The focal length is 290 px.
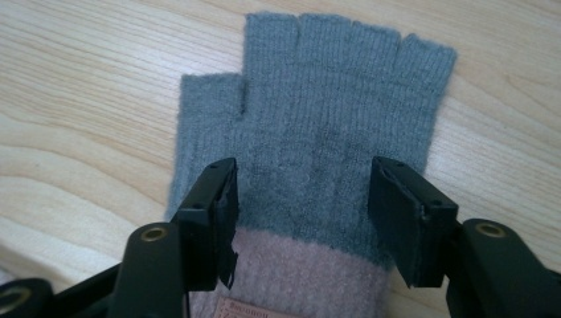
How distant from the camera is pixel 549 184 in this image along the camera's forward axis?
11.8 cm

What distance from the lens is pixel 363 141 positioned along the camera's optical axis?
0.107 meters

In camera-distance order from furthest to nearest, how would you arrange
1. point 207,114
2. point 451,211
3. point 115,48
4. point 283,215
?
point 115,48, point 207,114, point 283,215, point 451,211

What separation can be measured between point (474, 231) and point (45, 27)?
209 millimetres

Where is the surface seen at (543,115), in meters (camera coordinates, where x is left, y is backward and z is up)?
(-0.115, -0.125, 0.019)

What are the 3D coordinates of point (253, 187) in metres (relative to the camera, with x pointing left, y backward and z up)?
(0.010, -0.103, -0.010)

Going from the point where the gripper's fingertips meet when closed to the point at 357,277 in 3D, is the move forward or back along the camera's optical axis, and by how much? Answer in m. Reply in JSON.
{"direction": "back", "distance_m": 0.019}

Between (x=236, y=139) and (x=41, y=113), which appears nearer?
(x=236, y=139)

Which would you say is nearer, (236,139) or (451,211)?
(451,211)

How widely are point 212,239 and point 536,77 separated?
0.514ft

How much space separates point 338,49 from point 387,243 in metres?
0.091

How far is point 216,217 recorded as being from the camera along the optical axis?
7.0 cm

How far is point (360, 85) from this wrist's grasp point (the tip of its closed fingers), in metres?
0.045

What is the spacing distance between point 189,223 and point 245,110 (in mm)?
60

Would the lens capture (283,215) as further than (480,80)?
No

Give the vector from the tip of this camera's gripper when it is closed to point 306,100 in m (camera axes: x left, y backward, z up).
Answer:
(-0.002, -0.002, 0.030)

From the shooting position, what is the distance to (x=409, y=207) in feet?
0.235

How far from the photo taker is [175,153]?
13.0 cm

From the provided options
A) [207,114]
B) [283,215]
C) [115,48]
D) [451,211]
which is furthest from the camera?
[115,48]

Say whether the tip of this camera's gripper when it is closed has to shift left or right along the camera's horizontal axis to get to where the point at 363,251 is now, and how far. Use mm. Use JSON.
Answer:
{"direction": "right", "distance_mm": 19}

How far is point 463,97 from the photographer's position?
0.423 ft

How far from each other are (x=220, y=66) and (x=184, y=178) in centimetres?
5.7

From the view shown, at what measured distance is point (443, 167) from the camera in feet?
0.399

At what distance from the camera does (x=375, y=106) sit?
111mm

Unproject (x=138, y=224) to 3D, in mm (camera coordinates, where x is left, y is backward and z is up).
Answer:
(61, -123, -28)

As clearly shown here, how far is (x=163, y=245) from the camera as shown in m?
0.060

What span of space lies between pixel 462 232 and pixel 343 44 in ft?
0.331
